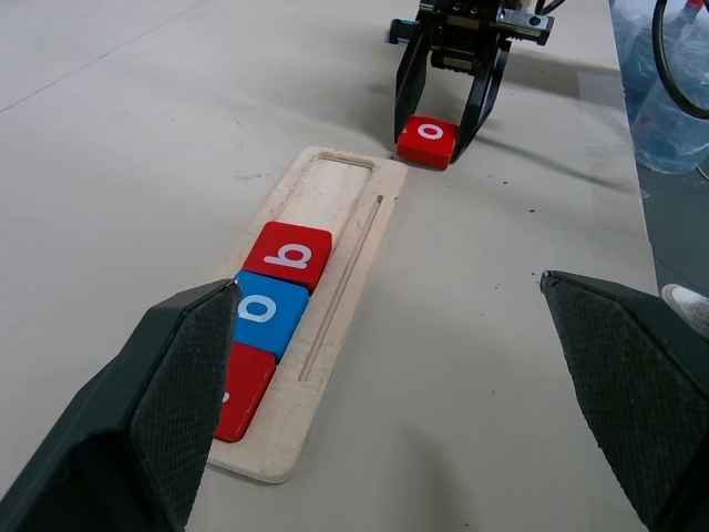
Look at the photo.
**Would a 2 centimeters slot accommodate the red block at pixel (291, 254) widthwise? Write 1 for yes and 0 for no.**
0

